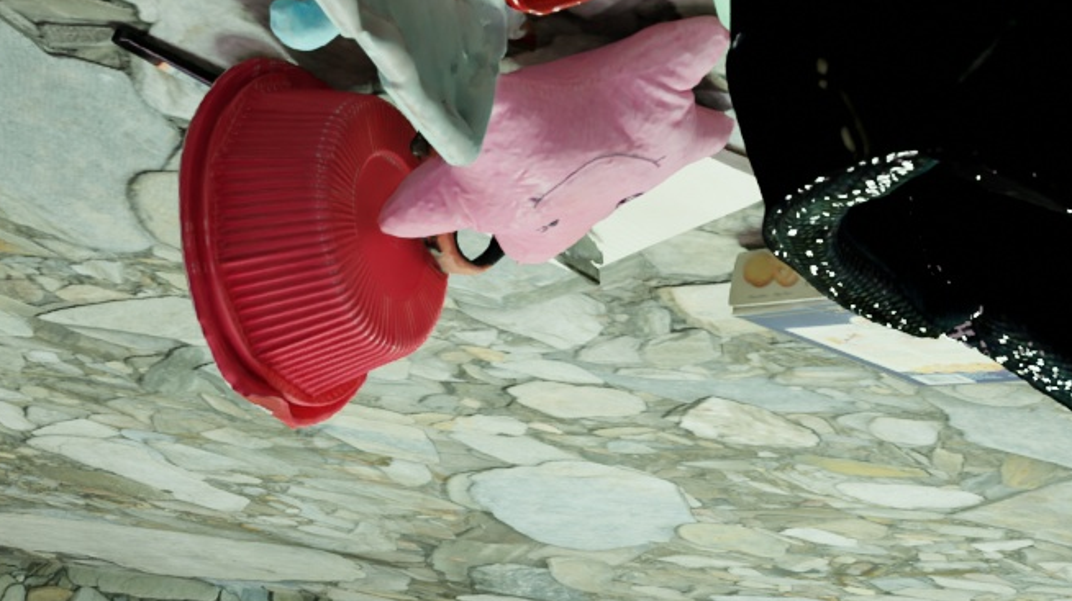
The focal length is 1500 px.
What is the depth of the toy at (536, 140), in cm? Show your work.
Opposite edges: (387, 234), (718, 21)
Physical size ≈ 19.5 cm
Size in pixels = sqrt((718 - 387)^2 + (234 - 21)^2) = 394 px
Depth = focal length * physical size / size in pixels = 1500 * 19.5 / 394 = 74.2 cm
